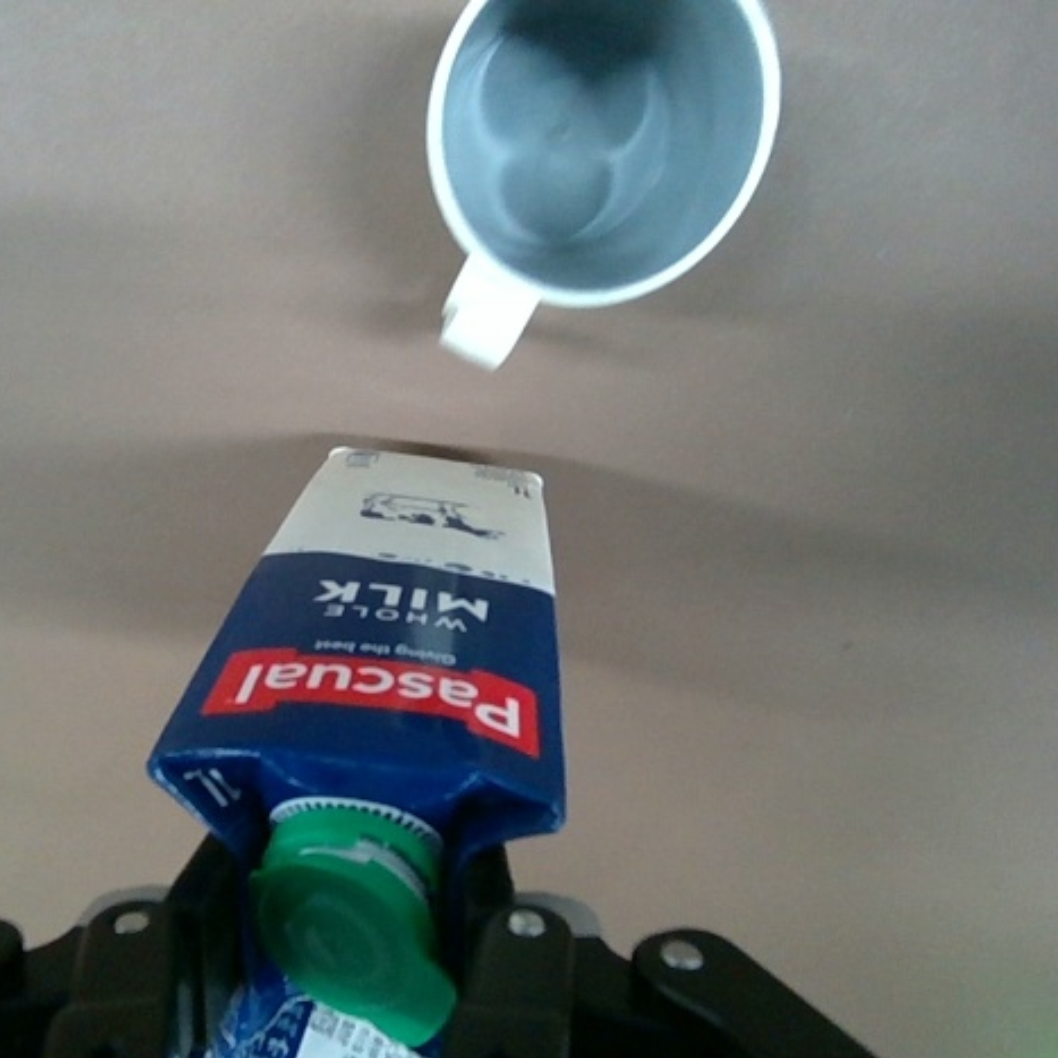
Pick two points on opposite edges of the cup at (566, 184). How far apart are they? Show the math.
Actual size ≈ 7.7 cm
Edges: (431, 184), (757, 184)
Size in the image = 757 − 431 = 326 px
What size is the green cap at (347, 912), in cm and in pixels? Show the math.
Actual size ≈ 3.3 cm
Edges: (334, 807), (362, 1020)
Size in the image = √((362 − 334)² + (1020 − 807)²) = 215 px
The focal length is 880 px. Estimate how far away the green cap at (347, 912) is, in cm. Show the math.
Depth = focal length × actual size ÷ size in the image = 880 × 3.3 ÷ 215 = 13.5 cm
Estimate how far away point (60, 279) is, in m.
0.321
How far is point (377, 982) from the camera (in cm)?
13.2
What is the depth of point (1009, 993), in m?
0.441
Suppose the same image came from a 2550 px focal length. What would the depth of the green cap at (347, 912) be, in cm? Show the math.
Depth = focal length × actual size ÷ size in the image = 2550 × 3.3 ÷ 215 = 39.1 cm
